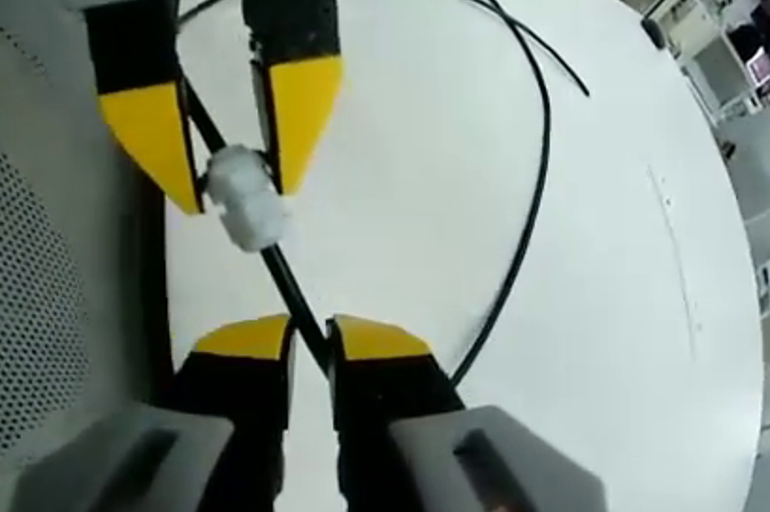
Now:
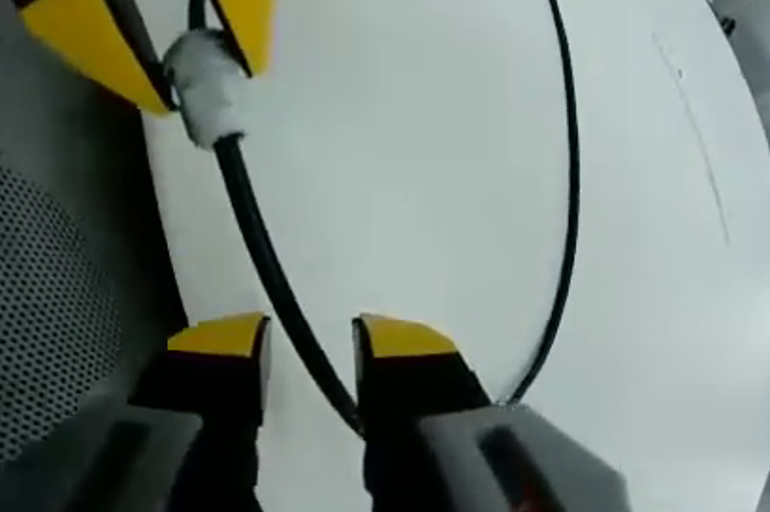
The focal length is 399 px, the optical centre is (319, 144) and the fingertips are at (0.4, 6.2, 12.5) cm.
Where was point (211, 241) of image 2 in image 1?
[193, 292]
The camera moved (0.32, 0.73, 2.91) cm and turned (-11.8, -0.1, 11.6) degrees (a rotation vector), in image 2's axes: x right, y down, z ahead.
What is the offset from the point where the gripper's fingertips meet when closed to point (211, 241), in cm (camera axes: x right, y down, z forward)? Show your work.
Same point in image 1: (193, 292)
Lens distortion: too large to triangulate
Depth: about 17.6 cm
Right of the camera: about -5.0 cm
Down from the camera: about 4.5 cm
Offset = (right, down, depth) - fingertips = (-5.0, 4.5, 17.6) - (0.4, 6.2, 12.5) = (-5.4, -1.7, 5.1) cm
Would the fingertips close on that exact spot? no
